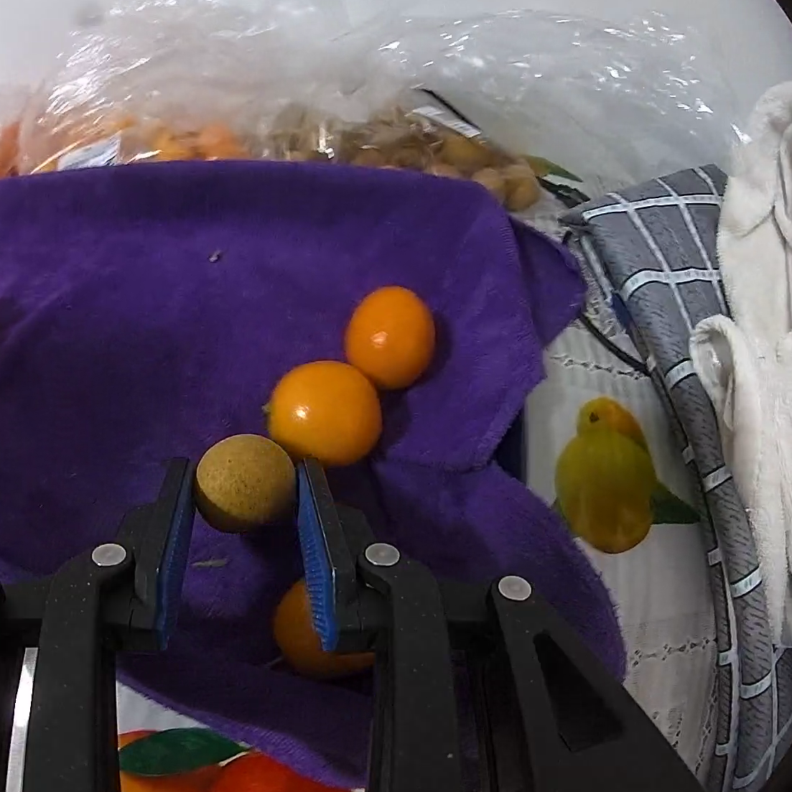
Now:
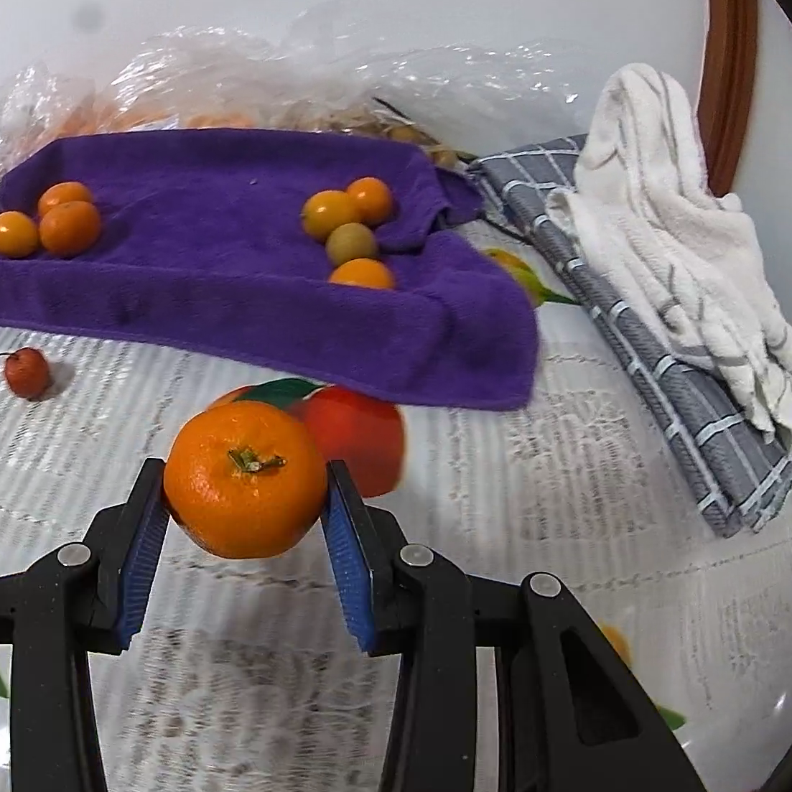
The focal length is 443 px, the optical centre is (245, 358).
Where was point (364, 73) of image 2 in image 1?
[396, 54]
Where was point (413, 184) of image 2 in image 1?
[482, 286]
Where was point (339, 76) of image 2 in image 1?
[357, 56]
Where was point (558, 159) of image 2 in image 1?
[696, 214]
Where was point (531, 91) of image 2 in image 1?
[675, 107]
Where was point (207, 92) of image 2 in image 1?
[162, 93]
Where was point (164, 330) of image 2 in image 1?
hidden
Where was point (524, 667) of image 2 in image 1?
on the gripper
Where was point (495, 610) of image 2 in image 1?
on the gripper
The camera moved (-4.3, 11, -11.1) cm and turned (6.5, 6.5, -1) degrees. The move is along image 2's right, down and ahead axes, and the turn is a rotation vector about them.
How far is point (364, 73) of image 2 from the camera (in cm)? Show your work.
Same point in image 1: (396, 54)
Lens distortion: too large to triangulate
Depth by eye ≈ 29.5 cm
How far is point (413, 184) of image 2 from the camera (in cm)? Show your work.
Same point in image 1: (482, 286)
Lens distortion: too large to triangulate
Depth by eye ≈ 26.8 cm
